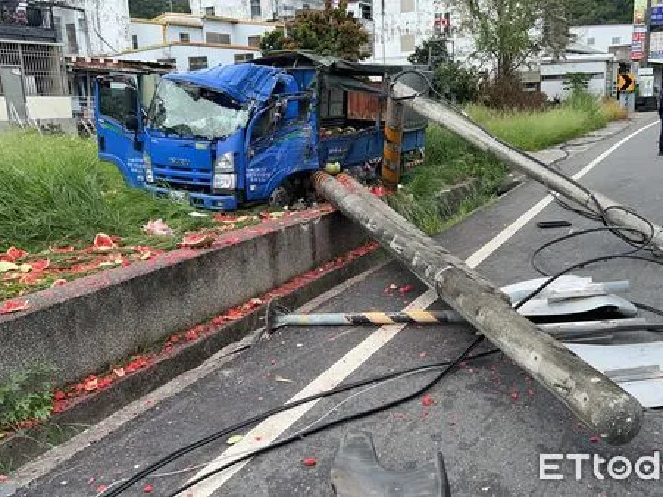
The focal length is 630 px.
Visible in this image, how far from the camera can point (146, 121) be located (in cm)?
779

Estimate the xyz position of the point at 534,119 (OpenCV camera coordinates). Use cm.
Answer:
(602, -381, 1846)

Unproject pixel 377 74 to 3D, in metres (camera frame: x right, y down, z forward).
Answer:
(0.68, -2.60, 9.41)

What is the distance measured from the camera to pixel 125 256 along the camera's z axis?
210 inches

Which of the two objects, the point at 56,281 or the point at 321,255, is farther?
the point at 321,255

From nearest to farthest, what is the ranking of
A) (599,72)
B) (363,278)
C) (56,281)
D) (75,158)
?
1. (56,281)
2. (363,278)
3. (75,158)
4. (599,72)

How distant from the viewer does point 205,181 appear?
718cm

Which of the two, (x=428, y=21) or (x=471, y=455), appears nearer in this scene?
(x=471, y=455)

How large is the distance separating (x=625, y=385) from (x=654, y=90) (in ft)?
177

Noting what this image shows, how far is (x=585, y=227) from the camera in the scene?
26.5 feet

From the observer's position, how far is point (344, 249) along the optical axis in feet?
24.0

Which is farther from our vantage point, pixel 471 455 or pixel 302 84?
pixel 302 84

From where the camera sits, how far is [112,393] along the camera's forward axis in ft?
13.8

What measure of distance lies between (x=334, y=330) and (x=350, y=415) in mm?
1419

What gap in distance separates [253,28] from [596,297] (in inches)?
1849

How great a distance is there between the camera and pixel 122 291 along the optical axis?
4465mm

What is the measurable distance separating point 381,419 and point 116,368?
1.92m

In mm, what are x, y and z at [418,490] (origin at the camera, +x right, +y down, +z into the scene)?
(379, 1055, 2745)

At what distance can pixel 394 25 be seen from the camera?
175 ft

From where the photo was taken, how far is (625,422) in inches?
112

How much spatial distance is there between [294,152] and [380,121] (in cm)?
333

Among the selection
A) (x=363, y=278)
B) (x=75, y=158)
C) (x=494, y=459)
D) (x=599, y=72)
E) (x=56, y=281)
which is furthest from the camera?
(x=599, y=72)

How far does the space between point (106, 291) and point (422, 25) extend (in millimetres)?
51809
